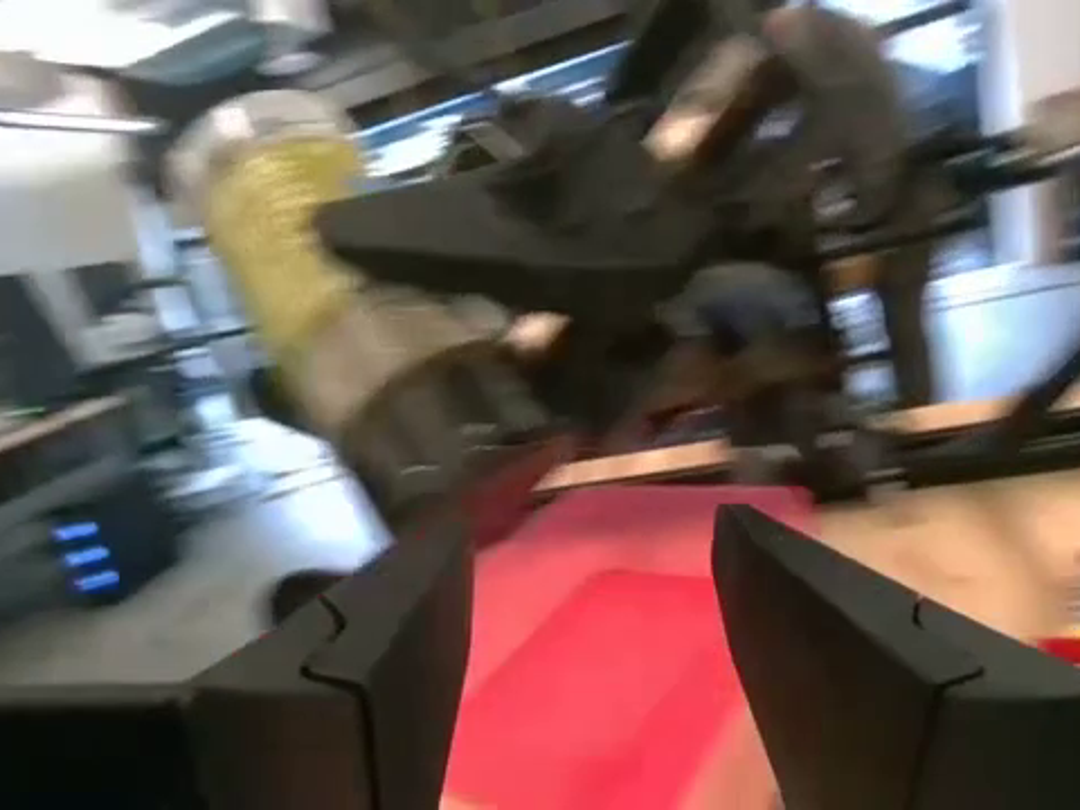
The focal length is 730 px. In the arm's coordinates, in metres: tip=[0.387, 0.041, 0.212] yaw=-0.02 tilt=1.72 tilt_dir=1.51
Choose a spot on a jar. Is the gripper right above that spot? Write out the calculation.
Jar: pixel (298, 250)
Spot straight below the gripper: below the picture
Error right in the picture ≈ -0.044 m
Error up in the picture ≈ 0.038 m
Picture right, in the arm's axes = (cos(yaw), sin(yaw)) = (cos(-0.02), sin(-0.02)) = (1.000, -0.020)
Picture up, in the arm's axes = (-sin(yaw), cos(yaw)) = (0.020, 1.000)
Move = error right × picture right + error up × picture up = -0.044 × (1.000, -0.020) + 0.038 × (0.020, 1.000) = (-0.043, 0.039) m
Goal = tip + move = (0.387, 0.041) + (-0.043, 0.039) = (0.344, 0.080) m
Distance to move = √((-0.043)² + 0.039²) = 0.058 m
Lined up (within 0.02 m)? 0.058 ≥ 0.02, so no
